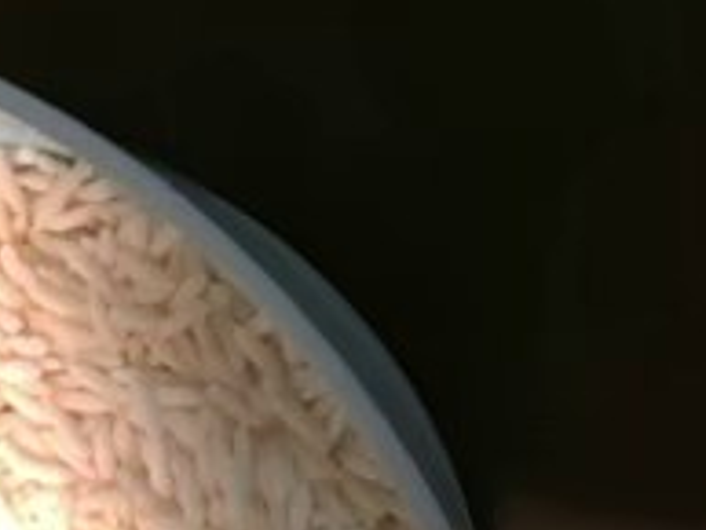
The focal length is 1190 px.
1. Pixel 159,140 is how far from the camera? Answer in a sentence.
Relative to the camera, pixel 159,140 sits at a depth of 12.3 centimetres.
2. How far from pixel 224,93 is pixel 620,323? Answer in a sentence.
Going straight from pixel 620,323 to pixel 224,93 covers 4.5 centimetres.
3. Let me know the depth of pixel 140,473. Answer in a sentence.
Pixel 140,473 lies at roughly 11.2 centimetres from the camera.
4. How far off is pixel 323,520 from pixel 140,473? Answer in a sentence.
Pixel 140,473 and pixel 323,520 are 1.8 centimetres apart.
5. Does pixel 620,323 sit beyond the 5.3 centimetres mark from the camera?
Yes.
